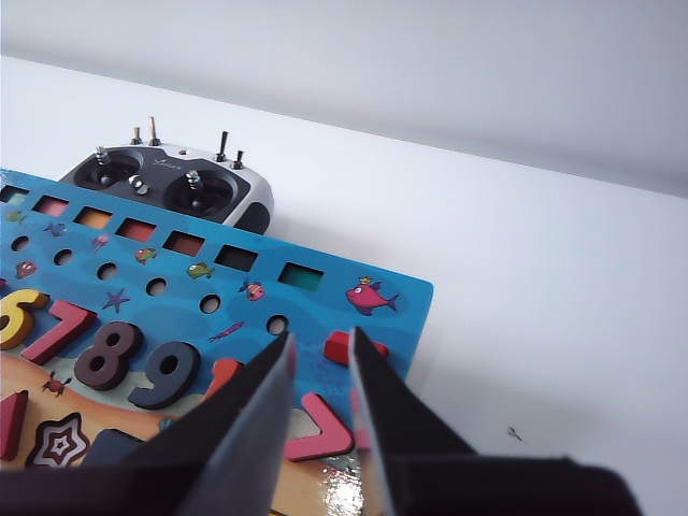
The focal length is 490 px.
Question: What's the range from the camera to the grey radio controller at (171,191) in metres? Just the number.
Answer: 0.370

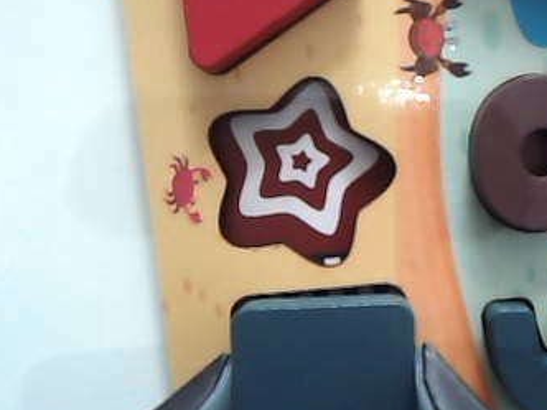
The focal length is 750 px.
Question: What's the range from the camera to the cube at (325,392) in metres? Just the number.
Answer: 0.110

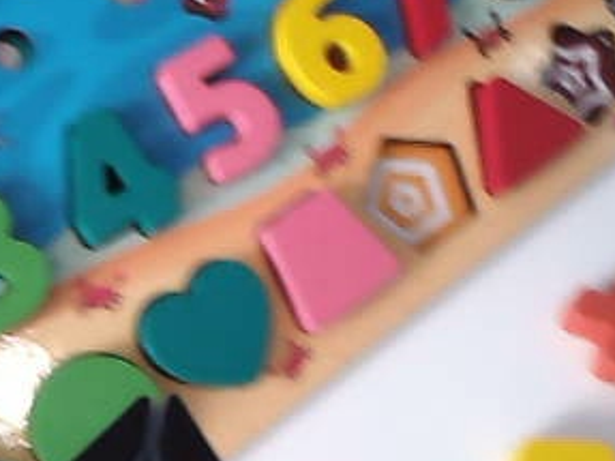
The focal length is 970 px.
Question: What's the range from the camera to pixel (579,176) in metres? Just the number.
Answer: 0.293

